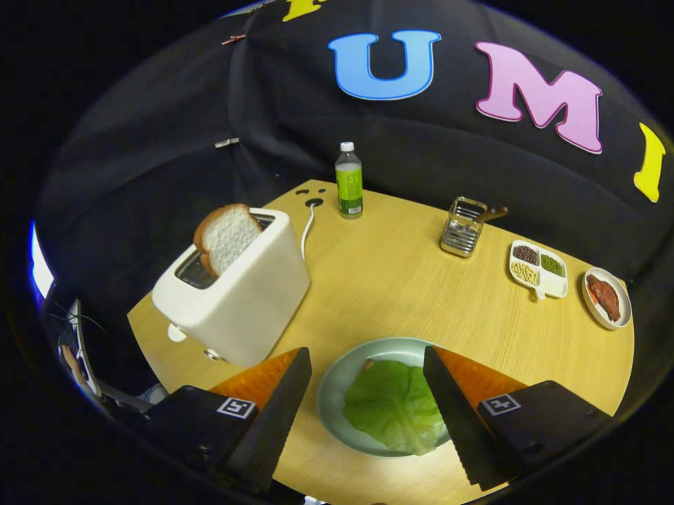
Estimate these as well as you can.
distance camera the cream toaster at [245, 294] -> 23.7 cm
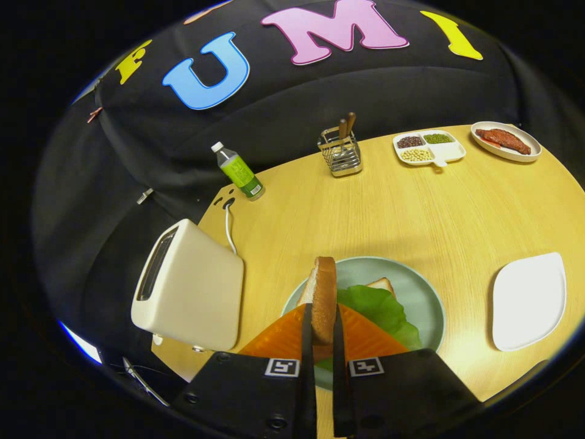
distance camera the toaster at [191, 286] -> 22.5 cm
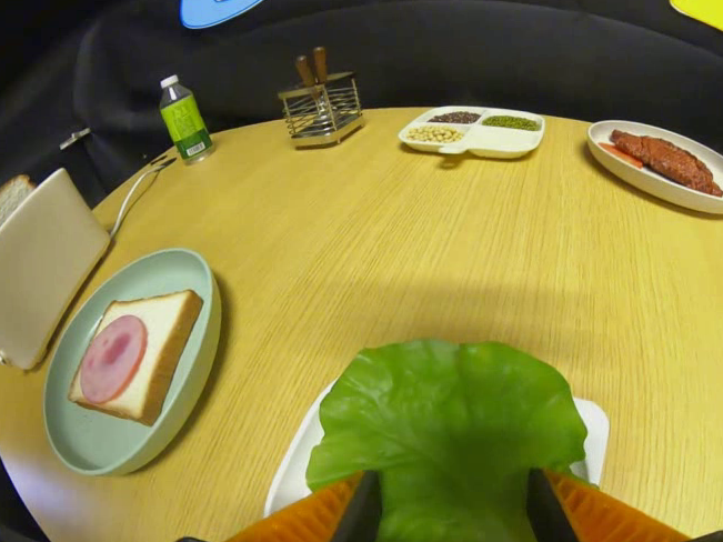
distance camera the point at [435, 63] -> 50.6 cm
